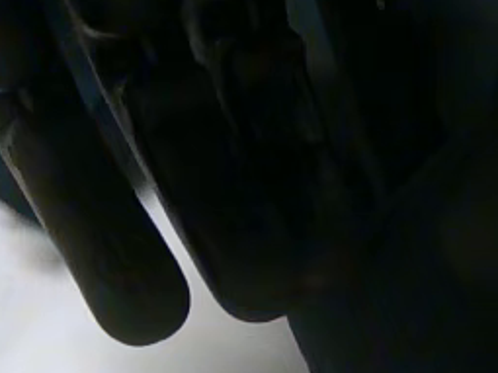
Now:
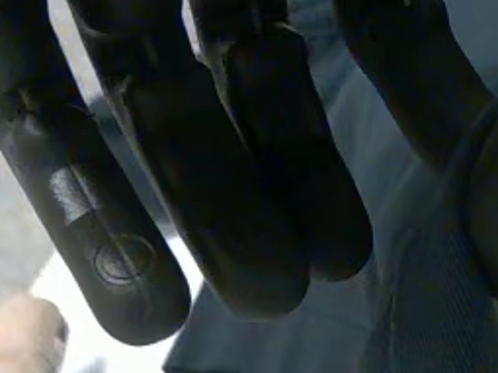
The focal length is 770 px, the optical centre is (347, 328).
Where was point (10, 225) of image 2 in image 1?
out of view
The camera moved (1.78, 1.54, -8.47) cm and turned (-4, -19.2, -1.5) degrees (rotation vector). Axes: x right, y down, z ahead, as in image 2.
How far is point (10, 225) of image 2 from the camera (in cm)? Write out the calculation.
In image 1: out of view, so can't triangulate
Depth by eye ≈ 68.4 cm
